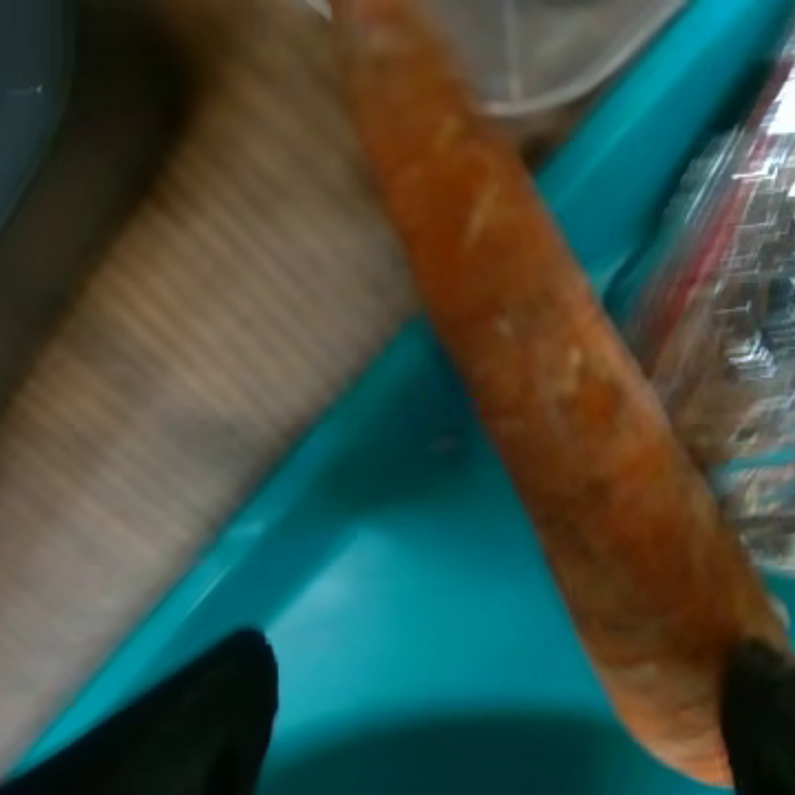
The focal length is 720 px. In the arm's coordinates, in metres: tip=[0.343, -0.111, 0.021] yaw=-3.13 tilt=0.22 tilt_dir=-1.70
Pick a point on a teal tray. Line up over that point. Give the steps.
Teal tray: at (378, 562)
Spot straight below the gripper: (491, 557)
Gap right in the picture ≈ -0.019 m
Gap up in the picture ≈ -0.002 m
Picture right, in the arm's axes = (cos(yaw), sin(yaw)) = (cos(-3.13), sin(-3.13)) = (-1.000, -0.012)
Picture up, in the arm's axes = (-sin(yaw), cos(yaw)) = (0.012, -1.000)
Move = gap right × picture right + gap up × picture up = -0.019 × (-1.000, -0.012) + (-0.002) × (0.012, -1.000) = (0.019, 0.002) m
Target = tip + move = (0.343, -0.111) + (0.019, 0.002) = (0.362, -0.109) m
Distance to move = √(0.019² + 0.002²) = 0.019 m
Already lined up (within 0.02 m)? 0.019 < 0.02, so yes
